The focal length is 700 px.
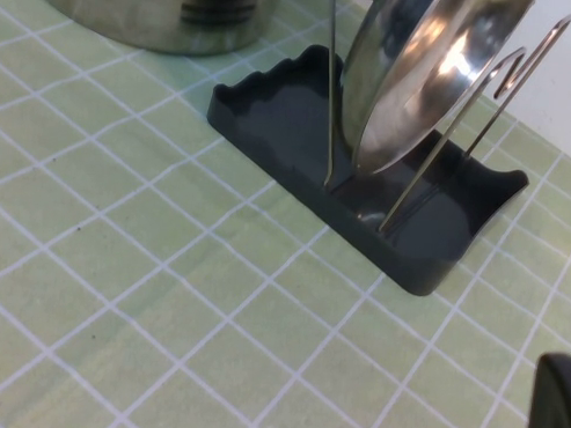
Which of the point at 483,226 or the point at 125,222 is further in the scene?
the point at 483,226

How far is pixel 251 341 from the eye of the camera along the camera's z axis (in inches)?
15.13

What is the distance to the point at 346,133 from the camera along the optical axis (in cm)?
39.0

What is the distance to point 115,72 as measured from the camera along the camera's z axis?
0.494 meters

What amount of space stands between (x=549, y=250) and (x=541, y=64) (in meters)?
0.171

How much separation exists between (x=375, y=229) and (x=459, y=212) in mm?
82

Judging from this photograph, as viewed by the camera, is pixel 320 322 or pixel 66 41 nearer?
pixel 320 322

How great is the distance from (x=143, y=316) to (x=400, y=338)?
0.500ft

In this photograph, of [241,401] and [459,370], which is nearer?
[241,401]

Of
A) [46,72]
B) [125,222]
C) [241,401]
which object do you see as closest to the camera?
[241,401]

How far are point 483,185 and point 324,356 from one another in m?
0.213

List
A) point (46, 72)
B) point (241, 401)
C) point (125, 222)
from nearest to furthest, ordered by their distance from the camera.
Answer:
point (241, 401), point (125, 222), point (46, 72)

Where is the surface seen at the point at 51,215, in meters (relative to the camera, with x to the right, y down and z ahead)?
(-0.130, 0.001, 0.396)

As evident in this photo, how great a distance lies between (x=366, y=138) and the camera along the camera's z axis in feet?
1.407

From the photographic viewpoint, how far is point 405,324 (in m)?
0.428

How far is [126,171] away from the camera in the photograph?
437mm

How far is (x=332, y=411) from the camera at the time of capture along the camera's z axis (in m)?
0.372

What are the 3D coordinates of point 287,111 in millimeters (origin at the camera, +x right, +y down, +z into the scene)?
(2, -78, 531)

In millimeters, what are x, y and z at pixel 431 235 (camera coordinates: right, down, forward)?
(102, 15, 489)

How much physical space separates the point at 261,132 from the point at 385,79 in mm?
172

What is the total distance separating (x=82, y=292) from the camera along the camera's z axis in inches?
14.61

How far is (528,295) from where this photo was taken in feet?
1.579

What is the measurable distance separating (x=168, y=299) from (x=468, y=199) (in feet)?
0.836
